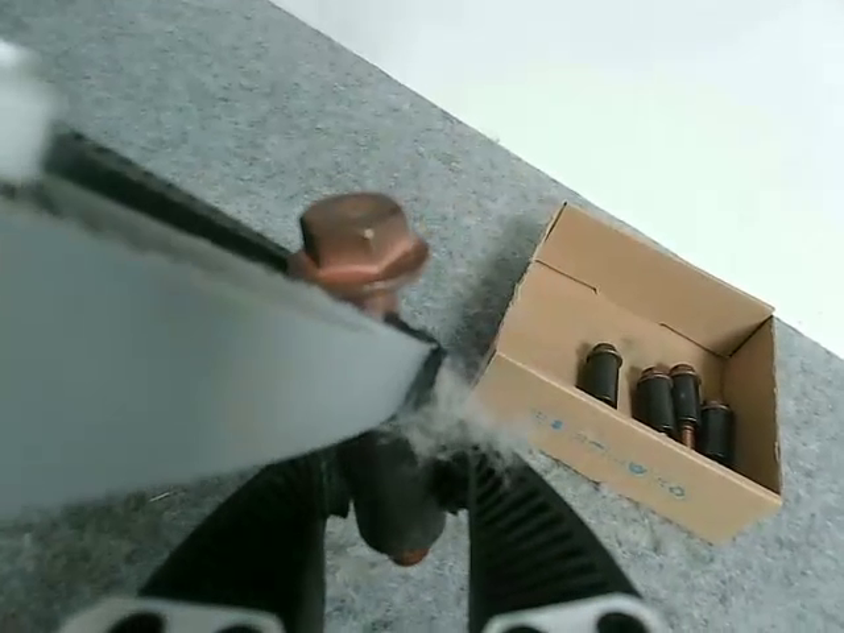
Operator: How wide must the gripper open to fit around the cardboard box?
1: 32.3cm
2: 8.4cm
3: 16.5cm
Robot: 3
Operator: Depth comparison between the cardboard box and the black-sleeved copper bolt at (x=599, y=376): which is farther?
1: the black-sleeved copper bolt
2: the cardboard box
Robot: 2
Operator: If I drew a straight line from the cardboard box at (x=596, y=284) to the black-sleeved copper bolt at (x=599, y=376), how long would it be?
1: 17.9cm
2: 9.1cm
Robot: 2
